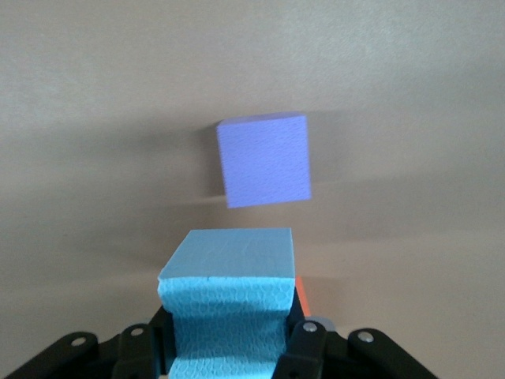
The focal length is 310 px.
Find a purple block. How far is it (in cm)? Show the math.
Pixel: (263, 148)
Endpoints: (222, 164), (307, 154)
Size in pixels = √((307 − 222)² + (164 − 154)²) = 86 px
Real size ≈ 5.7 cm
Distance from the camera = focal length × real size ÷ size in pixels = 310 × 5.7 ÷ 86 = 20.5 cm
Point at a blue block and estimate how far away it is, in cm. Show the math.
Pixel: (226, 286)
Endpoints: (163, 304), (291, 302)
Size in pixels = √((291 − 163)² + (304 − 302)²) = 128 px
Real size ≈ 5.4 cm
Distance from the camera = focal length × real size ÷ size in pixels = 310 × 5.4 ÷ 128 = 13.1 cm
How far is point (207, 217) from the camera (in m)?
0.285
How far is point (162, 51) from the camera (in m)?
0.241
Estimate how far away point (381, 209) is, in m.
0.283
